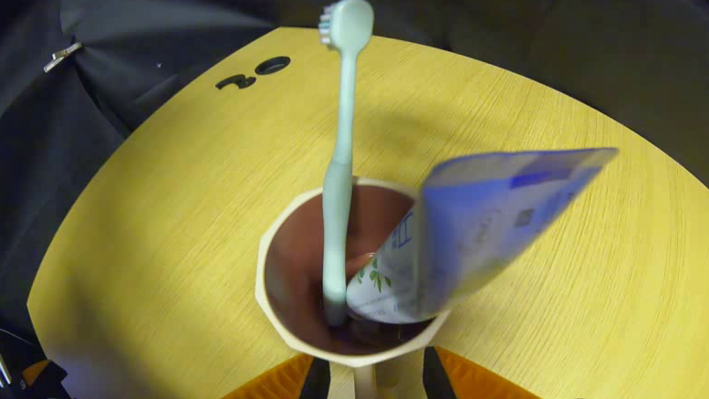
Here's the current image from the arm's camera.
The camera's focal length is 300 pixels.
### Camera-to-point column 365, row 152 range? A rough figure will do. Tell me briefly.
The depth is 27 cm.

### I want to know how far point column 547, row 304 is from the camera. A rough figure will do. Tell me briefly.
Depth: 17 cm.

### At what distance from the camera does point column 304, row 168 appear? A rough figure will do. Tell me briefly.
Maybe 27 cm.

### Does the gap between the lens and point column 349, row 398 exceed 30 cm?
No

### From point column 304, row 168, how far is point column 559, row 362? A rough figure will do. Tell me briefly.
That's roughly 28 cm.

